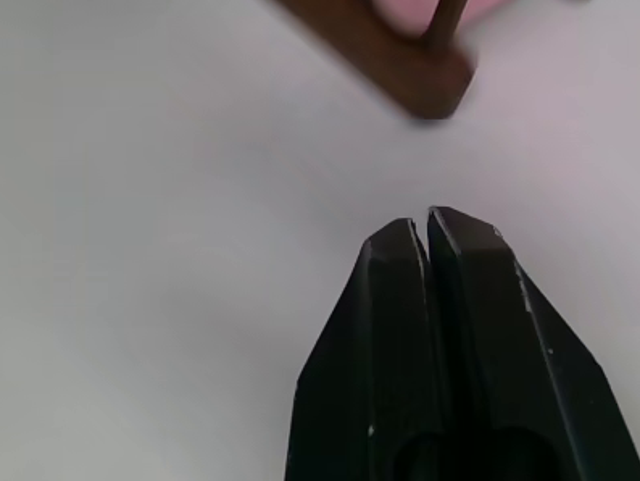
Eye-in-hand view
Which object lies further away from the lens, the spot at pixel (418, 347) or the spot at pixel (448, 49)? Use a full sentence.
Out of the spot at pixel (418, 347) and the spot at pixel (448, 49), the one further from the camera is the spot at pixel (448, 49).

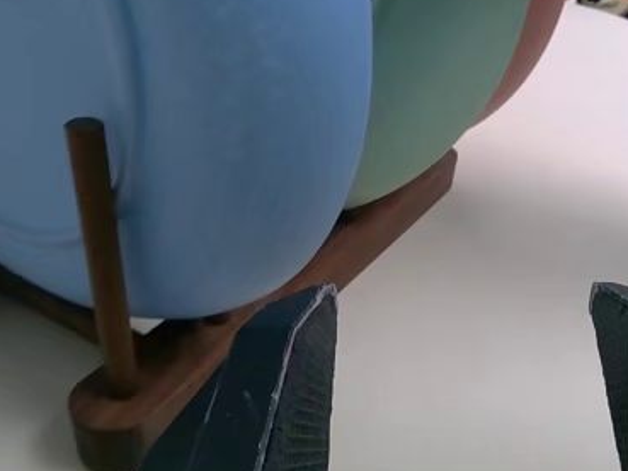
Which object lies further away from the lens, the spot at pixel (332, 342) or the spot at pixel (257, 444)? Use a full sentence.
Out of the spot at pixel (332, 342) and the spot at pixel (257, 444), the one further from the camera is the spot at pixel (332, 342).

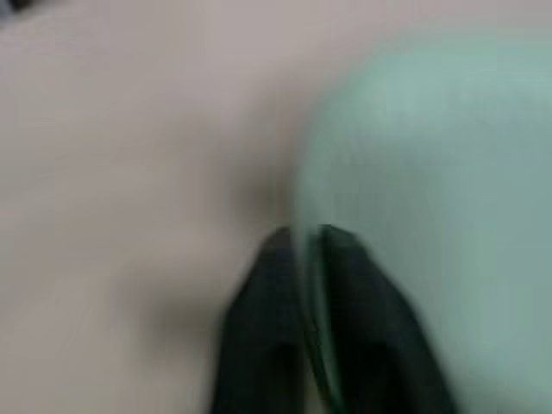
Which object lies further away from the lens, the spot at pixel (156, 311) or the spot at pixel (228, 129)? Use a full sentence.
Out of the spot at pixel (156, 311) and the spot at pixel (228, 129), the one further from the camera is the spot at pixel (228, 129).

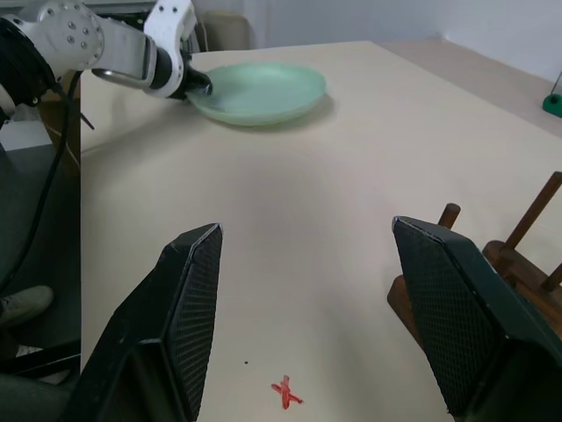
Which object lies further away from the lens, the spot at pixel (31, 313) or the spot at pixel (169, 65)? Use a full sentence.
Out of the spot at pixel (31, 313) and the spot at pixel (169, 65), the one further from the camera is the spot at pixel (31, 313).

